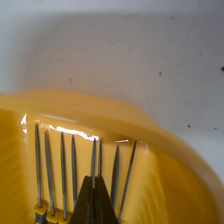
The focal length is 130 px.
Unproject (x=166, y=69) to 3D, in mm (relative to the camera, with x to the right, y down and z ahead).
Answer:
(40, -29, 102)

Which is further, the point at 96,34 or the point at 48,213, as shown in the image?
the point at 48,213

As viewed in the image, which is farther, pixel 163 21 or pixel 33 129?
pixel 33 129

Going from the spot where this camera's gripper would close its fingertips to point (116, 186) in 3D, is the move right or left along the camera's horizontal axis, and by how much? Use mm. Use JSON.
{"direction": "right", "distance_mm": 20}

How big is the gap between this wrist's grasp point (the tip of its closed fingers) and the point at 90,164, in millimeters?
35

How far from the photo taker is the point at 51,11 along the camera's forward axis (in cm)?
9.1

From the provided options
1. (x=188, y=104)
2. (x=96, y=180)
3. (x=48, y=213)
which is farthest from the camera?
(x=48, y=213)

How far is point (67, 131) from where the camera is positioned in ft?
0.39

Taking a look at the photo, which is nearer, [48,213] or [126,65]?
[126,65]

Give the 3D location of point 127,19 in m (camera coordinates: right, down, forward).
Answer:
(0.010, -0.061, 0.092)

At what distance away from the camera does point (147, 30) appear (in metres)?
0.09

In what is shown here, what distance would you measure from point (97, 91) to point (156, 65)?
0.05 metres

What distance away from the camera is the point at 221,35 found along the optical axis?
0.09m

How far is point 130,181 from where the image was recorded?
132 millimetres

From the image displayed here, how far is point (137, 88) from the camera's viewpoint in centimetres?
10.7

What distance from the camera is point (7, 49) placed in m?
0.10

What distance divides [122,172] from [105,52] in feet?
0.35

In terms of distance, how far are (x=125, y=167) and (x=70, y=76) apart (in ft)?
0.32

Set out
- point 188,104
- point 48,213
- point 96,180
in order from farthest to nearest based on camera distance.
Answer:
point 48,213 → point 188,104 → point 96,180

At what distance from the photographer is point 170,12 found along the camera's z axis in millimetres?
90

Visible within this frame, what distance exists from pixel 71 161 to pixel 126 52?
110mm

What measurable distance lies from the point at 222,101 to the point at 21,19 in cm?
16.9

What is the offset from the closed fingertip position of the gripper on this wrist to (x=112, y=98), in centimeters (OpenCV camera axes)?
(1.6, -6.1, 1.7)

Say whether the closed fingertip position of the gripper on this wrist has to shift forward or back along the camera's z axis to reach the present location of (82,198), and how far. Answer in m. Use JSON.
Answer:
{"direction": "back", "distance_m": 0.024}

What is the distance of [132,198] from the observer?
0.14 metres

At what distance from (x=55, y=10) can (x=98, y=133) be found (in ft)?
0.33

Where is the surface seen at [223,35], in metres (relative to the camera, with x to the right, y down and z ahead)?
(0.070, -0.045, 0.094)
